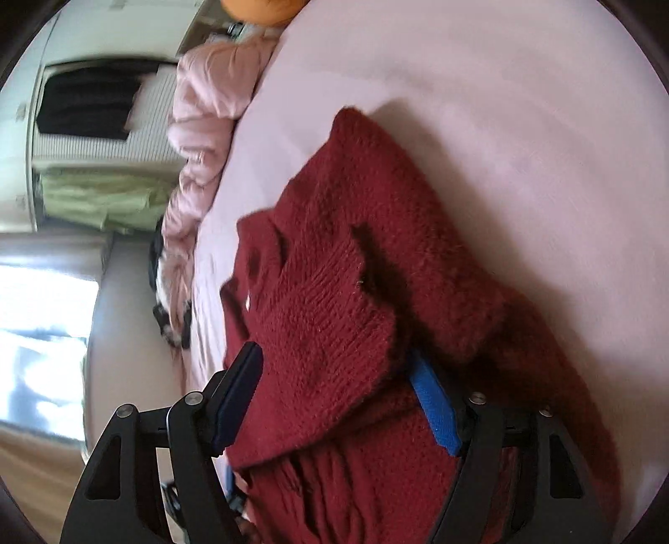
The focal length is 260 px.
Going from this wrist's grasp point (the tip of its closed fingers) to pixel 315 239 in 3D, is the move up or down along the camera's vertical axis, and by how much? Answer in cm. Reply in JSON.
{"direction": "up", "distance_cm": 6.2}

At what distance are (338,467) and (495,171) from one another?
0.207 metres

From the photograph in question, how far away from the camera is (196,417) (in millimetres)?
64

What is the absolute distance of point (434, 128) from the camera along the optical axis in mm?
116

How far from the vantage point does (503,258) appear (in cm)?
8.9

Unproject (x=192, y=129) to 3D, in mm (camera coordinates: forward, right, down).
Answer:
(560, -399, -430)

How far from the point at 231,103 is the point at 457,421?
72.6 centimetres

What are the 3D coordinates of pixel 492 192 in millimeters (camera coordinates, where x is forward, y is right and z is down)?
(92, 70, -39)

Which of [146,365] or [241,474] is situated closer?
[241,474]

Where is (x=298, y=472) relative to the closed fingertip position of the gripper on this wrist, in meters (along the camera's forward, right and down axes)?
(0.067, -0.034, 0.150)

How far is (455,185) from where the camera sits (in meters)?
0.108

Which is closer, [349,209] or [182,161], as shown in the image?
[349,209]

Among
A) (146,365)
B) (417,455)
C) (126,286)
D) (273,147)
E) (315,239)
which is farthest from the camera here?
(126,286)

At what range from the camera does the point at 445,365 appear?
0.093 meters

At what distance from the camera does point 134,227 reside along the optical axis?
4.174 ft

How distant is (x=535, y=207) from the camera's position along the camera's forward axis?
2.98 inches

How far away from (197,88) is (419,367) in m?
0.768

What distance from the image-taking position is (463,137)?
10.2 cm

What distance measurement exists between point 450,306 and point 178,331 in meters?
1.229

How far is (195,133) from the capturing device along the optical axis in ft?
1.866

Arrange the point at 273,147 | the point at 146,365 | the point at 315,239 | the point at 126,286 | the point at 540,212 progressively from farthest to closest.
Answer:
the point at 126,286
the point at 146,365
the point at 273,147
the point at 315,239
the point at 540,212

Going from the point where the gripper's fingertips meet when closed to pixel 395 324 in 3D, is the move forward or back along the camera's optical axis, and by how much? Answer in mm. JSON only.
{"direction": "back", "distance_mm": 26}

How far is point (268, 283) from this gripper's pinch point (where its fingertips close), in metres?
0.133

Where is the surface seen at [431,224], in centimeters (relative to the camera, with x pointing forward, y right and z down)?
(10.1, 4.1, -2.4)

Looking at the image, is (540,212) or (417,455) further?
(417,455)

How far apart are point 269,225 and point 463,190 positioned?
0.198 m

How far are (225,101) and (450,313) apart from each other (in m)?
0.691
